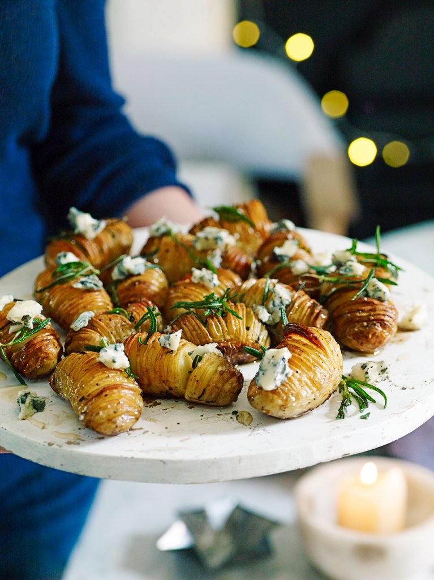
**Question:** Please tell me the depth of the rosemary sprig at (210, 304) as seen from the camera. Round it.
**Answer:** 0.63 meters.

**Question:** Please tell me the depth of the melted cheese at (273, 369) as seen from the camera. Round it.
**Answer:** 0.56 meters.

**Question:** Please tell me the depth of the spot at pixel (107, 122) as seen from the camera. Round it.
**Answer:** 0.93 meters.

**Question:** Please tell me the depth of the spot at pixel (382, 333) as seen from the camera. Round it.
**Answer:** 0.62 meters.

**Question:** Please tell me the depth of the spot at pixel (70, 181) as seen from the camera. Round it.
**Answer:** 0.92 meters.

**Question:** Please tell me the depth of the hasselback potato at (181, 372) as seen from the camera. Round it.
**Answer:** 0.59 meters.

